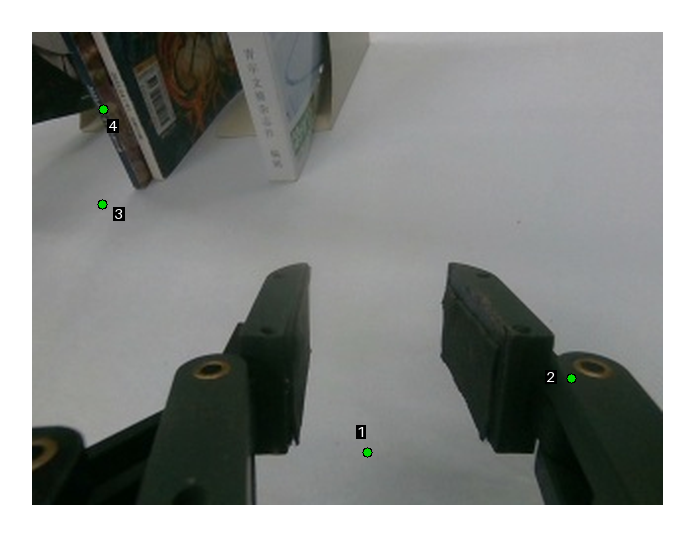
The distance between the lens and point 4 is 8.7 inches.
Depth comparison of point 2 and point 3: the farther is point 3.
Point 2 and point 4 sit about 9.7 inches from each other.
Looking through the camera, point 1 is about 5.2 inches away.
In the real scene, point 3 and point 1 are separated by 8.8 inches, point to point.
